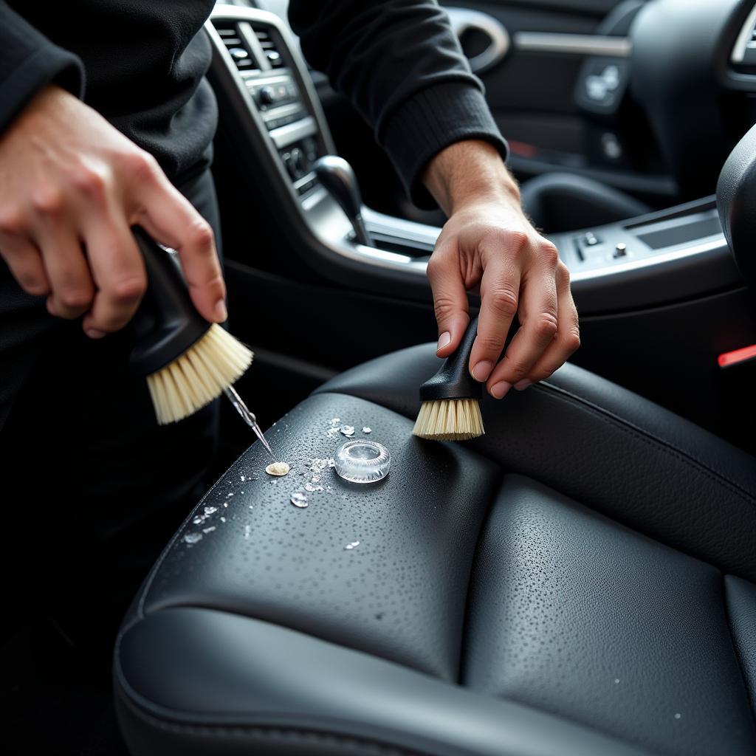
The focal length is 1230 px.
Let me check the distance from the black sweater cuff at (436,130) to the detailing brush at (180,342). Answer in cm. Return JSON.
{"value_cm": 38.6}
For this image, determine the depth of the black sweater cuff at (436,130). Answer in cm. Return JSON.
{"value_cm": 101.3}
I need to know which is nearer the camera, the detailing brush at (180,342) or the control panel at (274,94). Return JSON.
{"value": "detailing brush"}
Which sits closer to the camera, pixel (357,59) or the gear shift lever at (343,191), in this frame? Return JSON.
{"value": "pixel (357,59)"}
